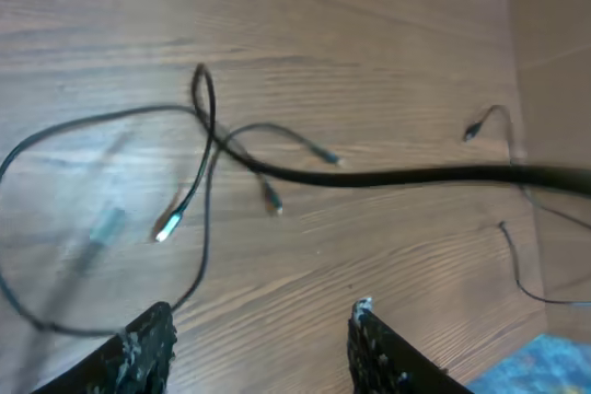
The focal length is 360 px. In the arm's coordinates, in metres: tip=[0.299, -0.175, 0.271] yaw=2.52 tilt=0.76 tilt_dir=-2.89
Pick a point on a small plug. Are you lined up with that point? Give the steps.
Small plug: pixel (175, 217)
Where the gripper would land if lowered vertically: (107, 256)
Error right in the picture ≈ 0.063 m
Error up in the picture ≈ 0.040 m
Picture right, in the arm's axes = (cos(yaw), sin(yaw)) = (cos(2.52), sin(2.52)) = (-0.813, 0.582)
Picture up, in the arm's axes = (-sin(yaw), cos(yaw)) = (-0.582, -0.813)
Move = error right × picture right + error up × picture up = 0.063 × (-0.813, 0.582) + 0.040 × (-0.582, -0.813) = (-0.074, 0.004) m
Goal = tip + move = (0.299, -0.175) + (-0.074, 0.004) = (0.225, -0.171) m
Length of the move = √((-0.074)² + 0.004²) = 0.074 m
Lined up (within 0.02 m)? 0.074 ≥ 0.02, so no
